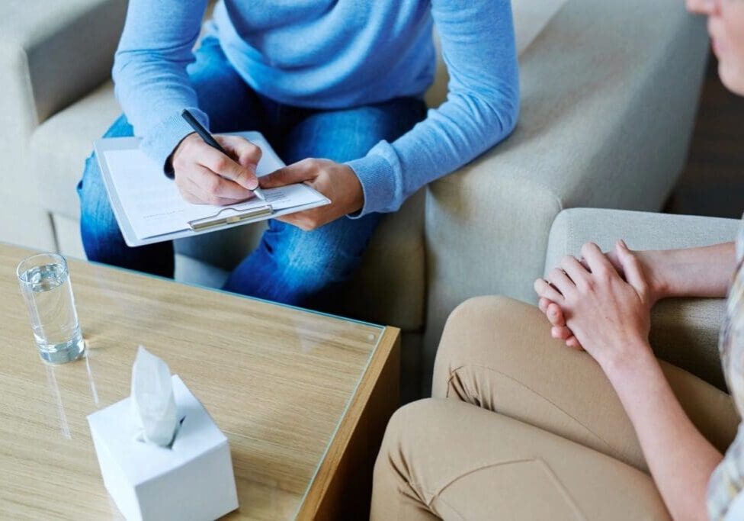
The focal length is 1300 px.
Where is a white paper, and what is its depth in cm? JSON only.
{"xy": [168, 202], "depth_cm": 162.7}
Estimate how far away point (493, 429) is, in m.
1.382
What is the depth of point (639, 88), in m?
1.947
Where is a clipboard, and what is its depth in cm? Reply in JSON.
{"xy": [206, 212], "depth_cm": 159.0}
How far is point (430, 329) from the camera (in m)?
1.948
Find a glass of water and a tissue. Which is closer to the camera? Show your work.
Glass of water: pixel (51, 307), depth: about 153.8 cm
Tissue: pixel (153, 399), depth: about 133.1 cm
Compare the depths: 133.1 < 153.8
Closer to the camera: tissue
